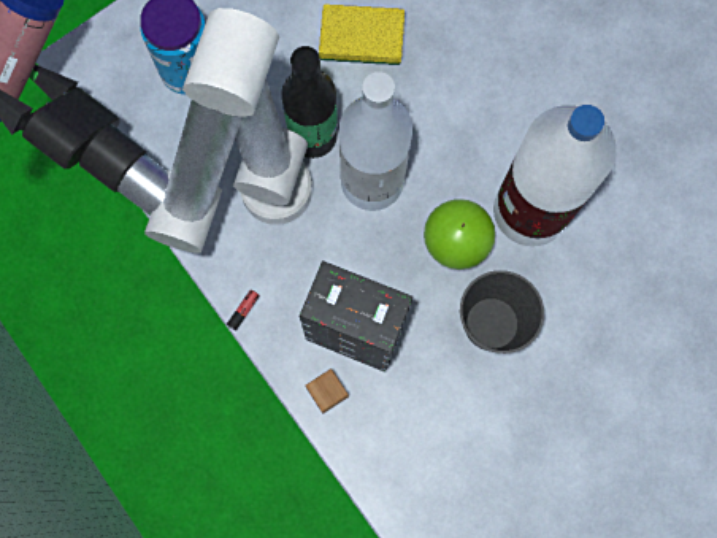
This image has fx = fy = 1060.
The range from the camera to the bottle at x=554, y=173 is 1021 mm.
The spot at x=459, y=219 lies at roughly 1190 mm from the camera.
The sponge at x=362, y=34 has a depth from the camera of 1288 mm.
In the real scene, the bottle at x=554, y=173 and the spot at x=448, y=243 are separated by 200 mm, point to point.
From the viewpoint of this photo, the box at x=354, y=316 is 1068 mm away.
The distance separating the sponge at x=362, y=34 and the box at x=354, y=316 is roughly 401 mm.
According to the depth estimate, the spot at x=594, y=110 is 967 mm from the camera.
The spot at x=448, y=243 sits 1190 mm from the camera.
